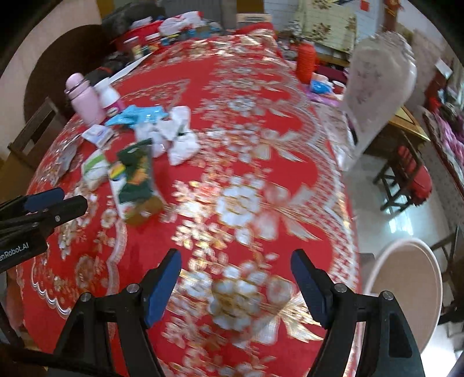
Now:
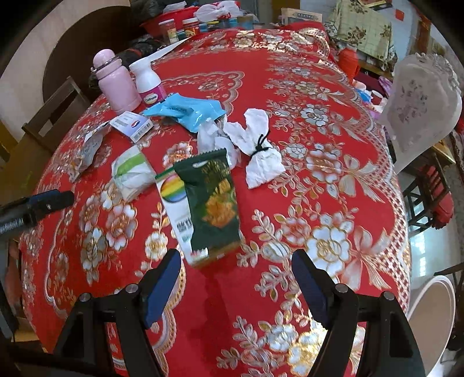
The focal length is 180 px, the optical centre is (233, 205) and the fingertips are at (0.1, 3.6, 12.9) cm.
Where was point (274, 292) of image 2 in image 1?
[187, 242]
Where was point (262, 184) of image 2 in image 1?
[184, 161]
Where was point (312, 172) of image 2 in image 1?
[227, 146]
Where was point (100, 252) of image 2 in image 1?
[72, 232]
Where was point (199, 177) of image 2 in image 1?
[134, 160]
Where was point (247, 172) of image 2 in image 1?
[170, 153]
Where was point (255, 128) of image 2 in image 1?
[179, 120]
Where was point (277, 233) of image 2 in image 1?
[191, 195]
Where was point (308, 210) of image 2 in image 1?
[220, 175]
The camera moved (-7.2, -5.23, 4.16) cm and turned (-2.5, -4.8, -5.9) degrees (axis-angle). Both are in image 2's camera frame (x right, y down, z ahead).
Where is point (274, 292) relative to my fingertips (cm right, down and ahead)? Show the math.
In image 1: (187, 242)
Lens distortion: too large to triangulate
Estimated depth ≈ 14.5 cm
Right of the camera ≈ 3.7 cm
Down from the camera ≈ 7.8 cm
Offset = (right, down, depth) − fingertips = (3.7, 7.8, 14.5) − (0.1, 3.6, 12.9) = (3.6, 4.2, 1.6) cm
If I closed now, would that point be between the fingertips? no
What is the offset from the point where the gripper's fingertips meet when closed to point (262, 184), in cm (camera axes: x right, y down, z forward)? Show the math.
In image 1: (184, 161)
Lens distortion: small
Corrected for the turn = (184, 161) rotated by (2.5, 4.8, 5.9) degrees = (204, 149)
Parallax in x = 204 − 262 = -58 px
Pixels from centre = 204 − 233 = -29 px
Depth = (focal length × move right − pixels from centre × move ahead) ÷ parallax = (180 × (-7.2) − (-29) × 4.16) ÷ (-58) = (-1296 − (-120.64)) ÷ (-58) = -1175.36 ÷ (-58) = 20.3 cm
Right of the camera = (x − centre x) × depth ÷ focal length = (262 − 233) × 20.3 ÷ 180 = 3.3 cm
Down from the camera = (y − centre y) × depth ÷ focal length = (184 − 205) × 20.3 ÷ 180 = -2.4 cm
Offset = (right, down, depth) − fingertips = (3.3, -2.4, 20.3) − (0.1, 3.6, 12.9) = (3.2, -6.0, 7.4) cm
If I closed now, would that point be between the fingertips? no
